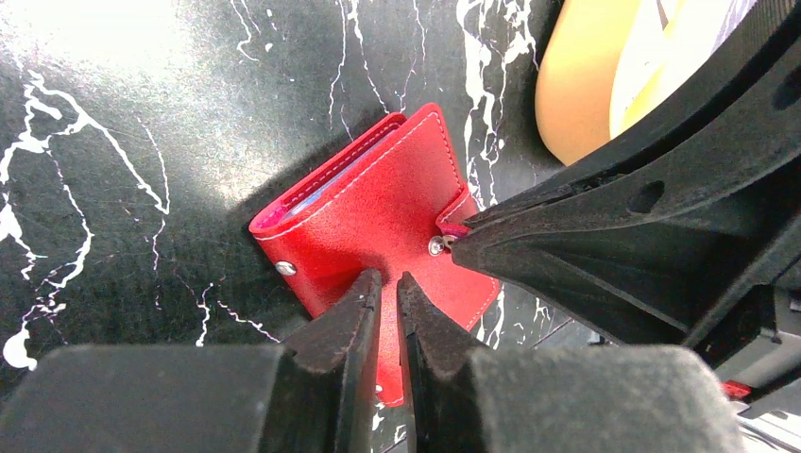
Where's the red card holder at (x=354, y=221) relative to the claw, left or right? Answer in JSON. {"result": "left"}
